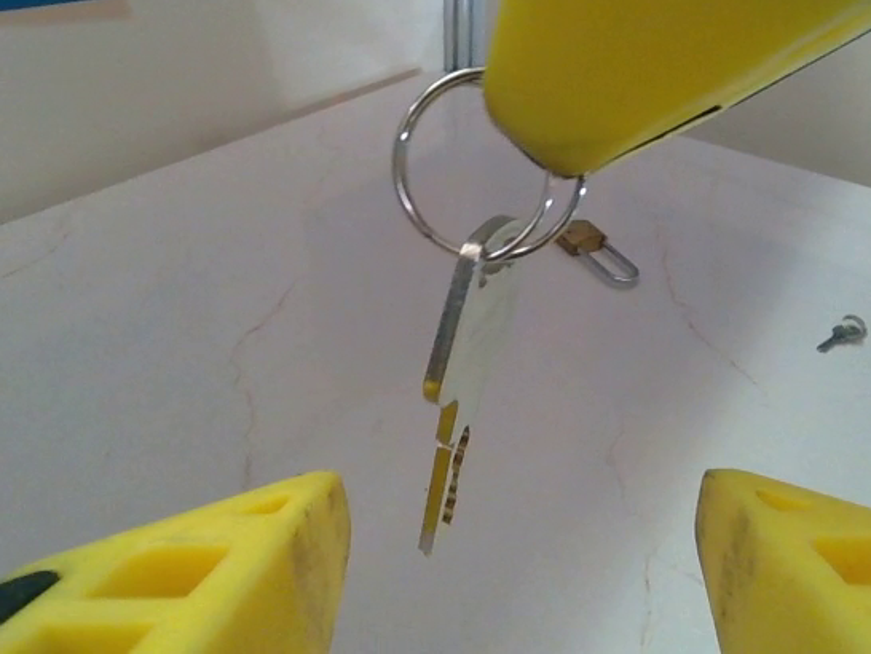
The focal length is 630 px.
[request] What's the lateral misalignment of the key @ (852, 330) relative to the jaws? Roughly is fine. Answer in a sentence.
[reply] The arm's lateral step to align the jaws with the key @ (852, 330) is 205 mm right.
[request] Advance the TCP 120 mm along its approach direction: would it remain short of the key @ (852, 330)? True or false?
[reply] True.
